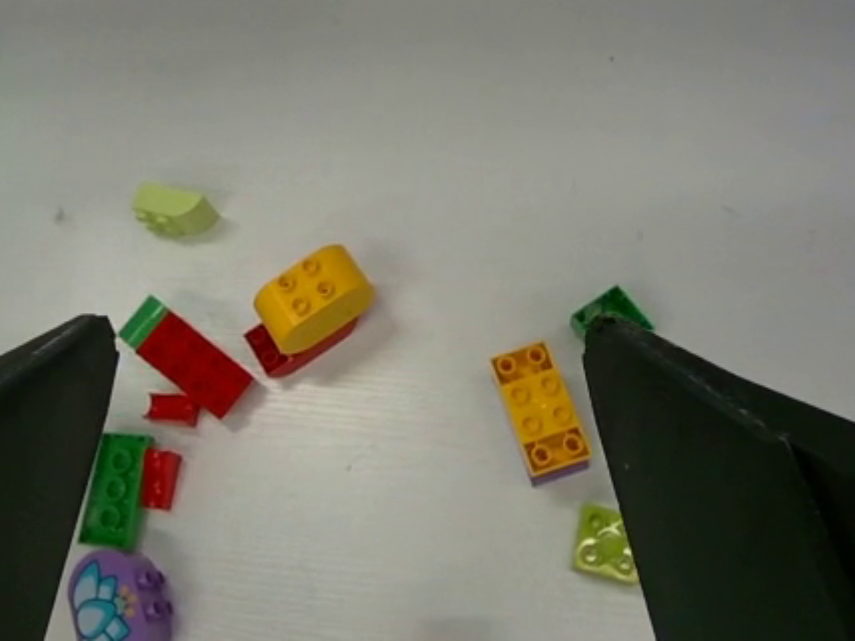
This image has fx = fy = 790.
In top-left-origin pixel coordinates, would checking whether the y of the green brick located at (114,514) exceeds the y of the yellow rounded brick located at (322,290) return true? Yes
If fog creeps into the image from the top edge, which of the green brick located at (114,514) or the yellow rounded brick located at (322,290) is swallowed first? The yellow rounded brick
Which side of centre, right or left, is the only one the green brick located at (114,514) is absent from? Right
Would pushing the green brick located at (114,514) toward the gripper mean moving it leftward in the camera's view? No
